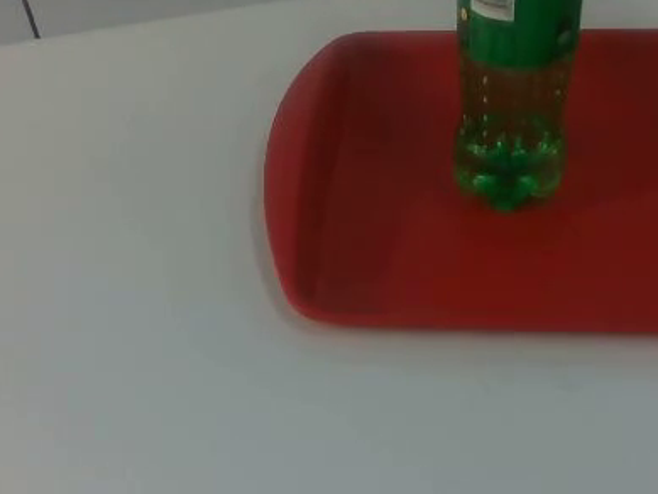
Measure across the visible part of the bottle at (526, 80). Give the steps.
True size ~ 5.4 cm
Edge pixels: (460, 79), (568, 81)
Size in pixels = sqrt((568 - 460)**2 + (81 - 79)**2) = 108 px
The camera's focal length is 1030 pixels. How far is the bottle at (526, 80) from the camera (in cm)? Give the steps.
Depth = focal length * true size / size in pixels = 1030 * 5.4 / 108 = 51.5 cm
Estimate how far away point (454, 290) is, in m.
0.540
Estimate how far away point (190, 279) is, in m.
0.559
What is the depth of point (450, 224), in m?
0.572
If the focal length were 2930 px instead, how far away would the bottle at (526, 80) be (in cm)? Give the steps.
Depth = focal length * true size / size in pixels = 2930 * 5.4 / 108 = 146.5 cm
